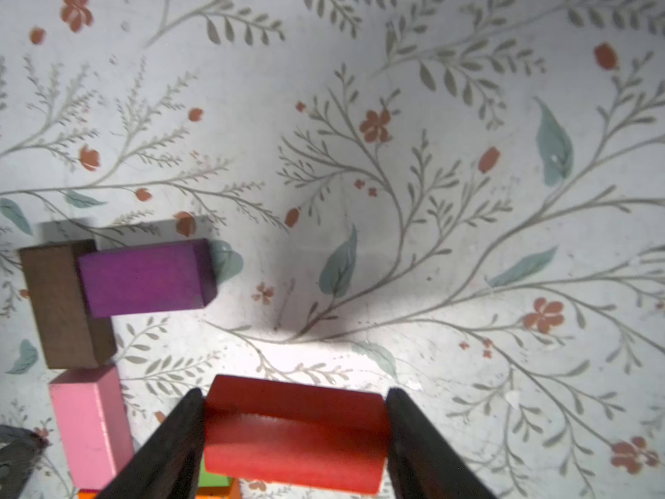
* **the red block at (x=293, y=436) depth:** 89 millimetres
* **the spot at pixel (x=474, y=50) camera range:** 116 millimetres
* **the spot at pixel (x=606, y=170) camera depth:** 124 millimetres
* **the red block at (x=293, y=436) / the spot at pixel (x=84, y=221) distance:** 138 millimetres
